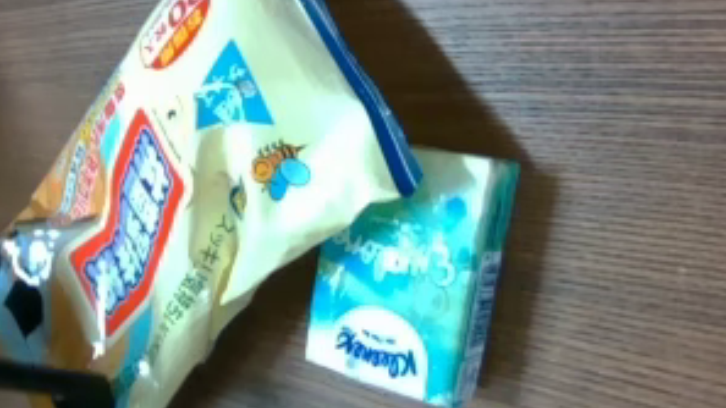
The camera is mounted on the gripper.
If my eyes are on the packet at x=233, y=150 and I'm where the camera is, should I glance right or left to spot the teal tissue pack? -> Right
If a flashlight at the packet at x=233, y=150 were aimed straight at the teal tissue pack, which way across the photo would its beam point, left or right? -> Right
If this photo were turned upside down, which would then appear higher in it: the teal tissue pack or the packet at x=233, y=150? -> The teal tissue pack
